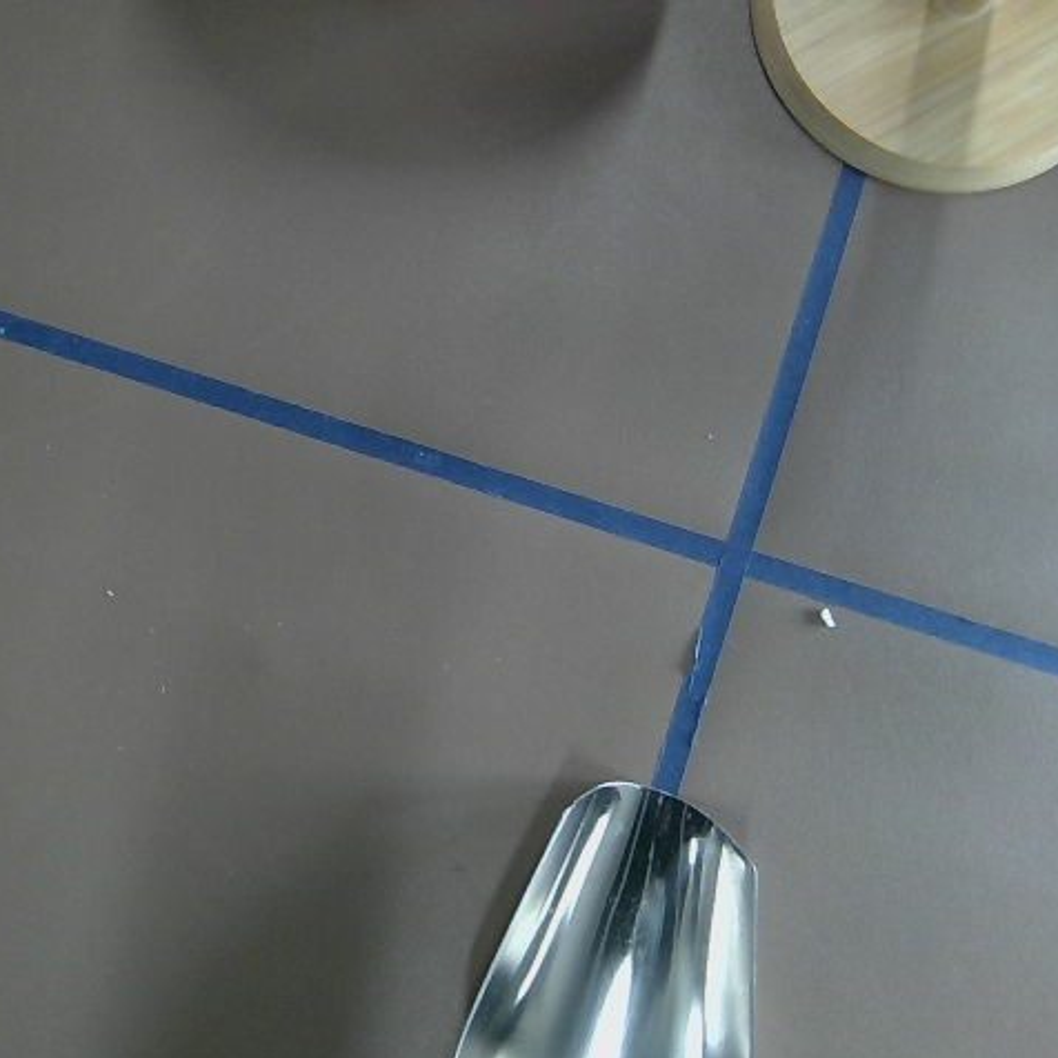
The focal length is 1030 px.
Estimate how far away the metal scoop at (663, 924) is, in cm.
36.6
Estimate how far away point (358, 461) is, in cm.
38.3
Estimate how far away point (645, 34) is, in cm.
40.0
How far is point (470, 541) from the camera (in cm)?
38.1
